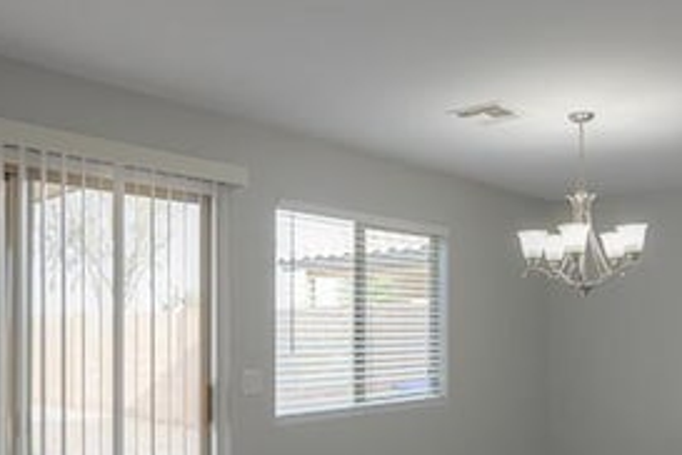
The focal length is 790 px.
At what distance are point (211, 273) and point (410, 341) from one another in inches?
63.6

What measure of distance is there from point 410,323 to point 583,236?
175 cm

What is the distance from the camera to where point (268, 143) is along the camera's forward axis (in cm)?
425

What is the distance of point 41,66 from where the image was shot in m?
3.47

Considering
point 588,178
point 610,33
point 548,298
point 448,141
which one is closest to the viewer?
point 610,33

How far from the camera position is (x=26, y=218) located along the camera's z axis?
334 cm

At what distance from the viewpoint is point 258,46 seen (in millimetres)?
3113

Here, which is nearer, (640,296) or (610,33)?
(610,33)

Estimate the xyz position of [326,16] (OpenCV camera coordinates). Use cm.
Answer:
(-3, -70, 280)

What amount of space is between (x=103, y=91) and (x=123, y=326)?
1.01m

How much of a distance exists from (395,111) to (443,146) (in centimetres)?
73

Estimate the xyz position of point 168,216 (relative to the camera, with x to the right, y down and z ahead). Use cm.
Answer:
(-76, -3, 381)

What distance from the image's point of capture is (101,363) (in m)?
3.48

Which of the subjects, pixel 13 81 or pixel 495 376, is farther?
pixel 495 376

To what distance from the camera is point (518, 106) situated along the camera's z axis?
3.65 m

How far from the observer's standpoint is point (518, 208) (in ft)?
19.4

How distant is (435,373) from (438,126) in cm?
187

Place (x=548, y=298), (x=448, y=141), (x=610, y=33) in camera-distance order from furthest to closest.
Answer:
(x=548, y=298) → (x=448, y=141) → (x=610, y=33)

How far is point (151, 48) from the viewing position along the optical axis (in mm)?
3213

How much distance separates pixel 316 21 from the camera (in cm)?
285

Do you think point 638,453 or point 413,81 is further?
point 638,453

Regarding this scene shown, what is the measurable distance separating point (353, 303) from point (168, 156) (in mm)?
1496

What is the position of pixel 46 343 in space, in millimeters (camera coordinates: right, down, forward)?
(-1154, 482, 3332)
